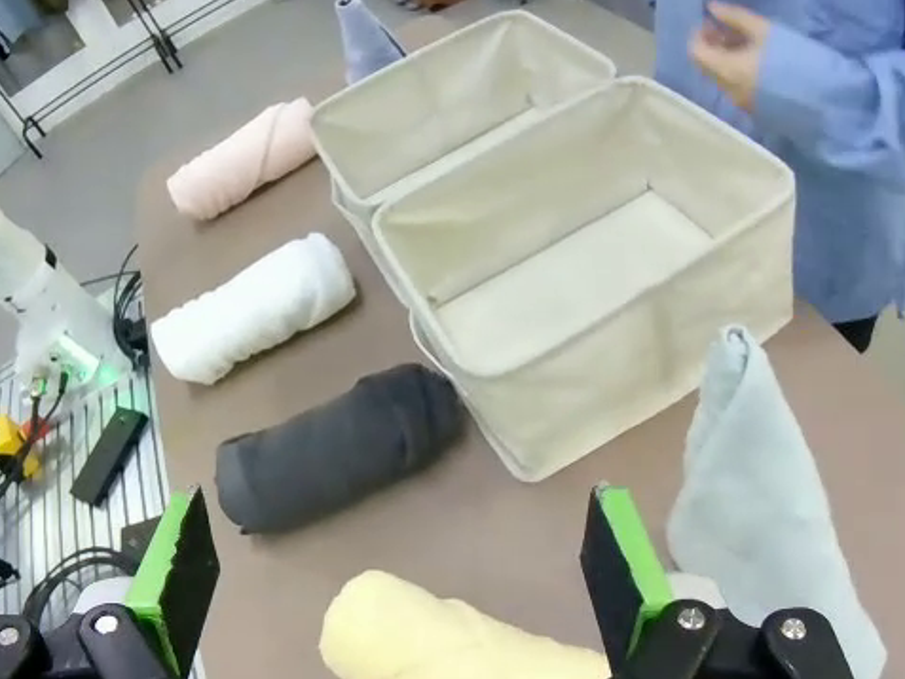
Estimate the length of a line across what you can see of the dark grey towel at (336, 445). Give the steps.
True size ≈ 8.2 cm
Edge pixels: (318, 407), (361, 498)
Size in pixels = √((361 - 318)² + (498 - 407)²) = 101 px
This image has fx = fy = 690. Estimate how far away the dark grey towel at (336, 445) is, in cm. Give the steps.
Distance from the camera = focal length · true size / size in pixels = 690 · 8.2 / 101 = 56.0 cm
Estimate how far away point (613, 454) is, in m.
0.506
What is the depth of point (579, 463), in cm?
51.3
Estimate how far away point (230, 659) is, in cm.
50.9
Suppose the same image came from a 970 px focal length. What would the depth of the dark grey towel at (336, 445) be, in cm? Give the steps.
Distance from the camera = focal length · true size / size in pixels = 970 · 8.2 / 101 = 78.8 cm
